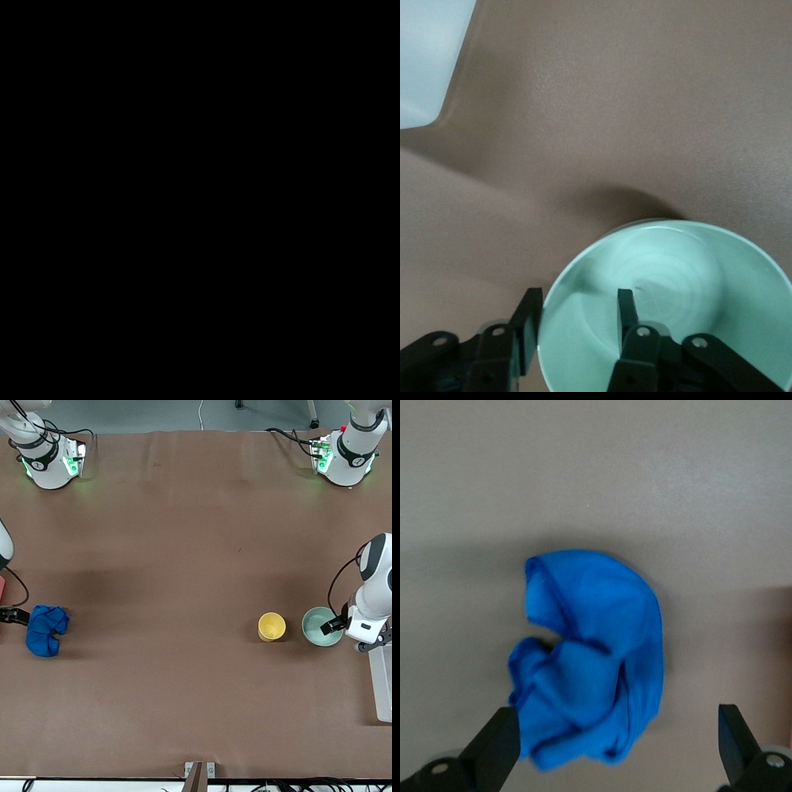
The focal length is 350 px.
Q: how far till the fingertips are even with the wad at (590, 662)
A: Approximately 80 millimetres
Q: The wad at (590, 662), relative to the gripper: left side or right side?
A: Left
